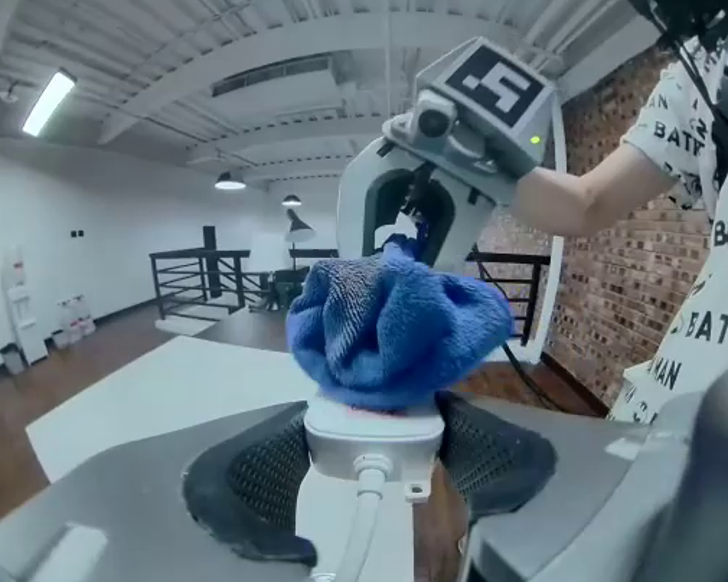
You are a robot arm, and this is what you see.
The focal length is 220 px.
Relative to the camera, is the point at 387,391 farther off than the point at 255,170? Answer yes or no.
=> no
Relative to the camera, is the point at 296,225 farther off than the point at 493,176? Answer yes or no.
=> yes
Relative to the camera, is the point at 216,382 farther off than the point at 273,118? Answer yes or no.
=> no
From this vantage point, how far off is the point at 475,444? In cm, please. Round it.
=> It's about 7 centimeters away.
